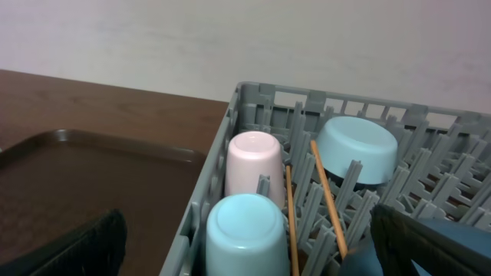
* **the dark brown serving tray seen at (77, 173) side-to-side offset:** Left: 9.2 in
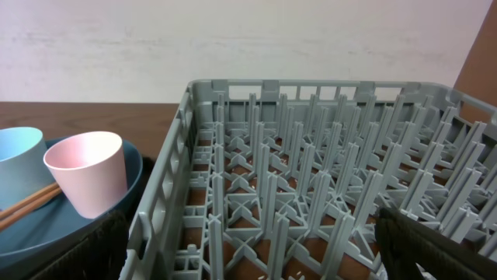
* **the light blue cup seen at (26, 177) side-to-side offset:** Left: 9.5 in
